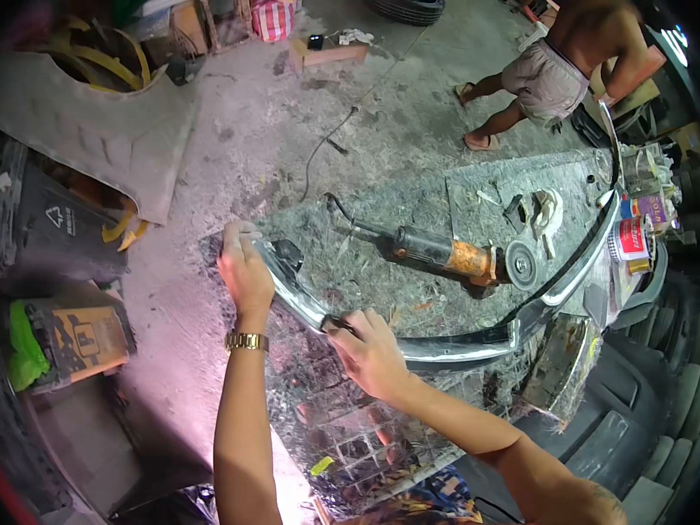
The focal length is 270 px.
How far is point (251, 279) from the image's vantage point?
30.9 cm

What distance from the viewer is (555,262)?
573mm

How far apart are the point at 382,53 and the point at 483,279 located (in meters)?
1.87

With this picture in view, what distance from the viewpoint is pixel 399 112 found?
4.668 ft

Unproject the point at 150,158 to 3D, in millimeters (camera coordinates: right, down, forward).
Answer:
(-926, -497, 927)

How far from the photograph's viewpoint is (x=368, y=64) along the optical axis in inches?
56.52

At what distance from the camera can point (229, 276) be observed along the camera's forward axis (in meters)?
0.31

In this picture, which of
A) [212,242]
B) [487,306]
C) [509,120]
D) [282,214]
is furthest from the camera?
[509,120]

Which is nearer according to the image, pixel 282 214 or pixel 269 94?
pixel 282 214

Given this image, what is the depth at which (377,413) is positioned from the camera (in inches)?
16.54

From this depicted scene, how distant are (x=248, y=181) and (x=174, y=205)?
1.400 feet

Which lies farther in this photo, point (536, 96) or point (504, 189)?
point (536, 96)

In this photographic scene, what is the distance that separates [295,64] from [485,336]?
5.586ft

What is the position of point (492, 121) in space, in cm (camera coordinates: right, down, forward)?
(82.9, -81.7, 123.6)

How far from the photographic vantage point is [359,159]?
1.34 metres

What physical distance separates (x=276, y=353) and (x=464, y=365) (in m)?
0.33

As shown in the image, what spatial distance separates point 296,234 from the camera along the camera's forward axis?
42.0 cm

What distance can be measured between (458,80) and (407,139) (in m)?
0.77

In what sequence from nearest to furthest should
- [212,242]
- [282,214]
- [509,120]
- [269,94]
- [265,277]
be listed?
[265,277], [212,242], [282,214], [509,120], [269,94]

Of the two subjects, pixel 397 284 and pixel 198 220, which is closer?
pixel 397 284

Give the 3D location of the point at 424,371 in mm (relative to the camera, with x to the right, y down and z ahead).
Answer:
(130, 188, 424)

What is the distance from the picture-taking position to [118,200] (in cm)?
114.9

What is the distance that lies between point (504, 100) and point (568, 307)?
6.436ft
